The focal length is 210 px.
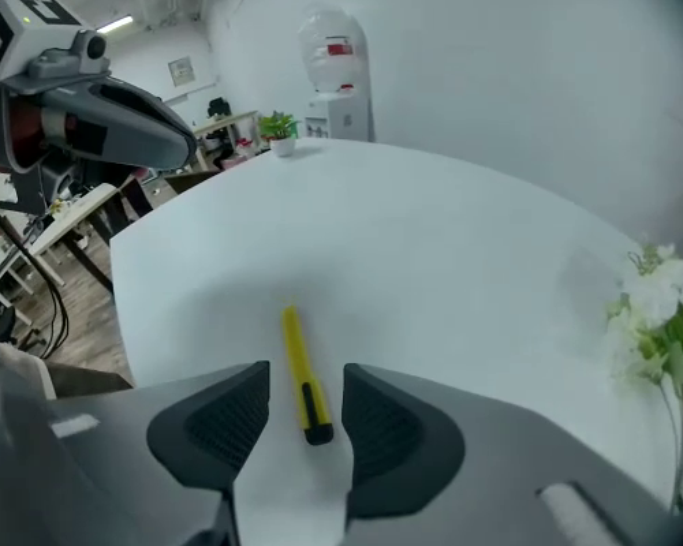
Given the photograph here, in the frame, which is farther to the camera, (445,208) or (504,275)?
(445,208)

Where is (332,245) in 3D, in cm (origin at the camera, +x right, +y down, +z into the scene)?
(-0.9, -3.1, 22.6)

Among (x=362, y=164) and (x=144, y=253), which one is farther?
(x=362, y=164)

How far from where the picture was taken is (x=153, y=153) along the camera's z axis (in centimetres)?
7.9

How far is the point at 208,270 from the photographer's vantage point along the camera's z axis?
20.3 cm

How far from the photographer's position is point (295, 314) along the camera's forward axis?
15.5 cm

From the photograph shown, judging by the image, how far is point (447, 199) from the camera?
0.283 meters

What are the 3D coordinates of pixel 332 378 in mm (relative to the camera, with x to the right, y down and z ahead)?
(-5, 73, 135)

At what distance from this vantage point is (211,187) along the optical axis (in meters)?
0.359

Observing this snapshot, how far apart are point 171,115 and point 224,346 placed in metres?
0.179

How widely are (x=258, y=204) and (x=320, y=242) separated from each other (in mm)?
143

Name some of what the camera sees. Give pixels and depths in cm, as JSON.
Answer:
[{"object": "knife", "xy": [302, 380], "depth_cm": 12.3}]

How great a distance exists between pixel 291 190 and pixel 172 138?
242mm

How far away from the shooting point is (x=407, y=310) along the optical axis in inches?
6.72

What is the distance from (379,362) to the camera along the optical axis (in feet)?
0.470

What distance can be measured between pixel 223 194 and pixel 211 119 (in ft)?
9.828

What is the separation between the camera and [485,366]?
0.136 metres

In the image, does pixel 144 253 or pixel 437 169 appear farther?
pixel 437 169
